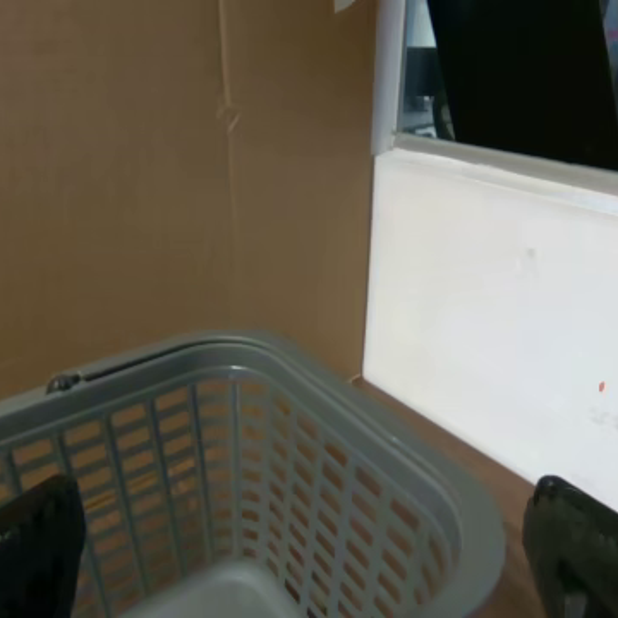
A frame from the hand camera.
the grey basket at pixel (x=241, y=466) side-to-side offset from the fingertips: left 5.3 centimeters
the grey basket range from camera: 49.8 centimeters
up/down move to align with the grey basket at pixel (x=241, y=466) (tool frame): down 27.2 centimeters
